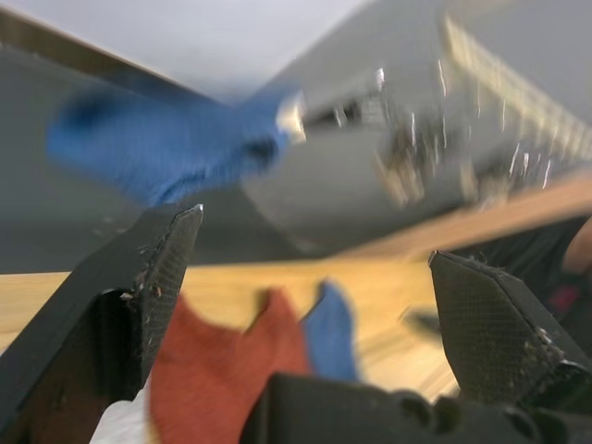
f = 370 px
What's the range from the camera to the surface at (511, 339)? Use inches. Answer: 2.8 in.
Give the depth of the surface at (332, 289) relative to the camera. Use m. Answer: 0.403 m.
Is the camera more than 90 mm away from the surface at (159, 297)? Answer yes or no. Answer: No.
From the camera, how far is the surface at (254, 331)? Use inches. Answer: 12.5 in.
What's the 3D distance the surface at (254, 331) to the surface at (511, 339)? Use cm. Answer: 26.7 cm.
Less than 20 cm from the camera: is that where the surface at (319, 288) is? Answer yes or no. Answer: No.
